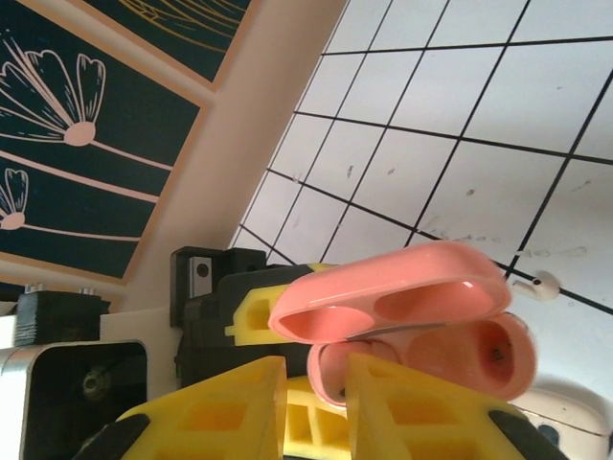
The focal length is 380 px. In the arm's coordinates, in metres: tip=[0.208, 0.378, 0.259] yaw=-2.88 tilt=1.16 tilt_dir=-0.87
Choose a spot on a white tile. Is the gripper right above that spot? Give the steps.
White tile: pixel (439, 100)
Going straight down, the gripper lands at: (573, 415)
Offset right in the picture ≈ -0.029 m
Offset up in the picture ≈ 0.307 m
Picture right, in the arm's axes = (cos(yaw), sin(yaw)) = (cos(-2.88), sin(-2.88)) = (-0.966, -0.259)
Picture up, in the arm's axes = (-sin(yaw), cos(yaw)) = (0.259, -0.966)
Move = offset right × picture right + offset up × picture up = -0.029 × (-0.966, -0.259) + 0.307 × (0.259, -0.966) = (0.108, -0.289) m
New position = tip + move = (0.208, 0.378) + (0.108, -0.289) = (0.316, 0.089) m
Distance to move = √(0.108² + (-0.289)²) = 0.309 m
Lined up (within 0.02 m)? 0.309 ≥ 0.02, so no
